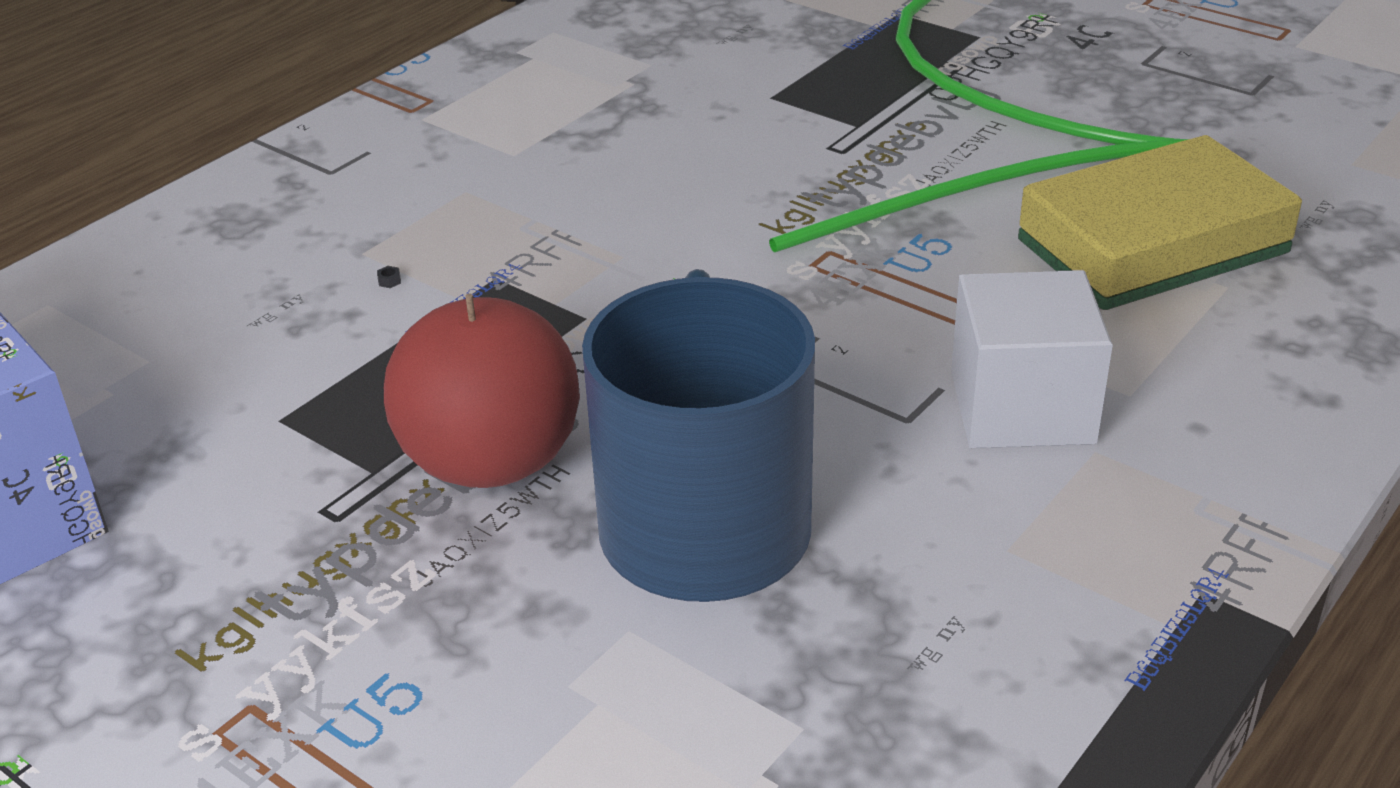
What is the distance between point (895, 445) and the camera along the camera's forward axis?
61.4 cm

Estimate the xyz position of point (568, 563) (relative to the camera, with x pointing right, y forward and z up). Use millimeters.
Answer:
(-46, 568, -59)

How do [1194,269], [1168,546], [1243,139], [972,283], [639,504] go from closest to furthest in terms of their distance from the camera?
[639,504] < [1168,546] < [972,283] < [1194,269] < [1243,139]

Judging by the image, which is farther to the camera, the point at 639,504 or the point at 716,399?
the point at 716,399

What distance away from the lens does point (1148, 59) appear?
33.88 inches

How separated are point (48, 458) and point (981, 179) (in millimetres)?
426

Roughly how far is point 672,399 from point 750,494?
7.4 centimetres

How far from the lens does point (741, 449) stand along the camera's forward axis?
0.513 metres

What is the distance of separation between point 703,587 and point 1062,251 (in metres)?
0.247

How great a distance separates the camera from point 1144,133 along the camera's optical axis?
798 millimetres

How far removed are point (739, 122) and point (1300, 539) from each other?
1.201ft

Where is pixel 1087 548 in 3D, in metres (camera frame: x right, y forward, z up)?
(0.135, 0.567, -0.054)

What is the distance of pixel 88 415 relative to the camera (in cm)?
64.2

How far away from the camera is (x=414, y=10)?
3011mm

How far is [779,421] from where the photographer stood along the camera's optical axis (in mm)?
515

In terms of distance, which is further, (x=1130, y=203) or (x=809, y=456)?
(x=1130, y=203)

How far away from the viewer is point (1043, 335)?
58.6cm
